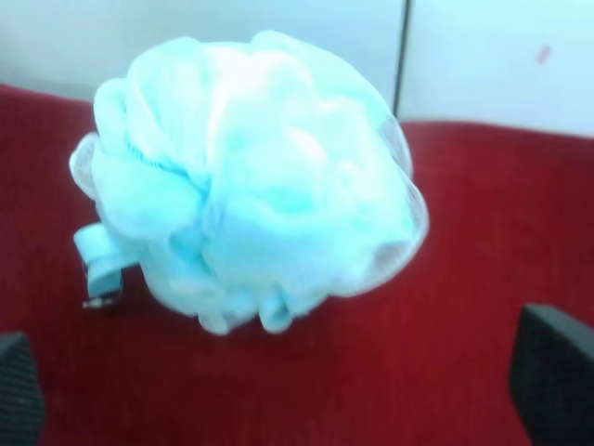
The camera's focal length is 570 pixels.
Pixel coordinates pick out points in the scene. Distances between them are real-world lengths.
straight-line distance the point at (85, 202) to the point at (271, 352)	146 mm.
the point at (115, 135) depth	229 mm.
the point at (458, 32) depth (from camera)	312 mm.
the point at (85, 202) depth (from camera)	335 mm.
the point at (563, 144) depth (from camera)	330 mm.
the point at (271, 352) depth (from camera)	279 mm.
